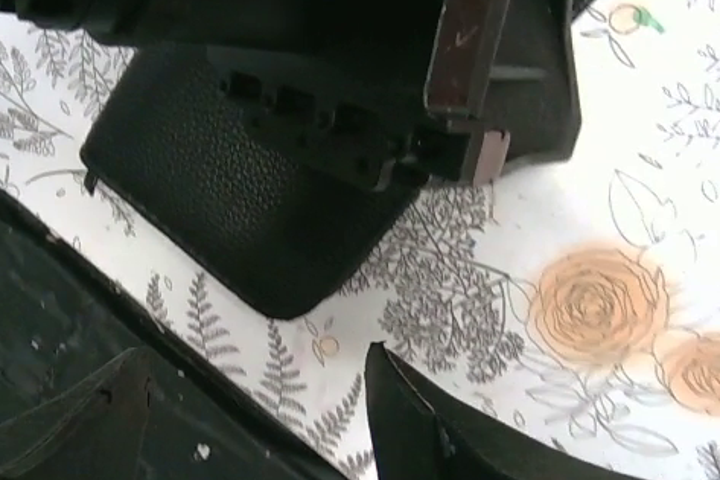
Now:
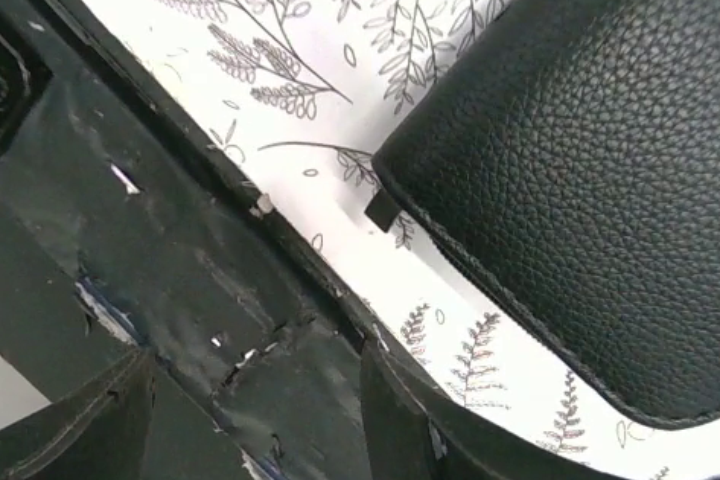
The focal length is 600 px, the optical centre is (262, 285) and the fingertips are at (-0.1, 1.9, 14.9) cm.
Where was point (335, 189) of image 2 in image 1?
[78, 201]
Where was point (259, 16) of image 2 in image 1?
[8, 94]
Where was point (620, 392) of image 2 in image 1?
[260, 300]
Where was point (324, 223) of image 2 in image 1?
[78, 228]
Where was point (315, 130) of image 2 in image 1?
[56, 162]
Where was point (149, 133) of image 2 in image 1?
out of view
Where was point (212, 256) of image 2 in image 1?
[19, 274]
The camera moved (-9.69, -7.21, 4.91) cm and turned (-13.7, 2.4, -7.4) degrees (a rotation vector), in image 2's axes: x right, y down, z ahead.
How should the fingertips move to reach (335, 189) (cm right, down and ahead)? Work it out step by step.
Same point in image 1: (78, 201)
Lens distortion: small
Without the rotation = (78, 201) rotated by (13.7, -2.4, 7.4) degrees = (59, 17)
Shift in x = 59 - 335 = -276 px
Pixels from centre = 59 - 262 = -203 px
Depth = (focal length × move right - pixels from centre × move ahead) / shift = (600 × (-9.69) - (-203) × 4.91) / (-276) = (-5814 - (-996.73)) / (-276) = -4817.27 / (-276) = 17.5 cm
Right of the camera = (x - centre x) × depth / focal length = (335 - 262) × 17.5 / 600 = 2.1 cm
Down from the camera = (y - centre y) × depth / focal length = (189 - 285) × 17.5 / 600 = -2.8 cm
Offset = (right, down, depth) - fingertips = (2.1, -2.8, 17.5) - (-0.1, 1.9, 14.9) = (2.2, -4.7, 2.6) cm
Between the fingers? no
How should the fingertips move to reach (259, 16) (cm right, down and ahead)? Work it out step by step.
Same point in image 1: (8, 94)
Lens distortion: small
Without the rotation = (8, 94) rotated by (13.7, -2.4, 7.4) degrees = (-15, -126)
Shift in x = -15 - 259 = -274 px
Pixels from centre = -15 - 262 = -277 px
Depth = (focal length × move right - pixels from centre × move ahead) / shift = (600 × (-9.69) - (-277) × 4.91) / (-274) = (-5814 - (-1360.07)) / (-274) = -4453.93 / (-274) = 16.3 cm
Right of the camera = (x - centre x) × depth / focal length = (259 - 262) × 16.3 / 600 = -0.1 cm
Down from the camera = (y - centre y) × depth / focal length = (16 - 285) × 16.3 / 600 = -7.3 cm
Offset = (right, down, depth) - fingertips = (-0.1, -7.3, 16.3) - (-0.1, 1.9, 14.9) = (0.0, -9.2, 1.4) cm
Between the fingers? no
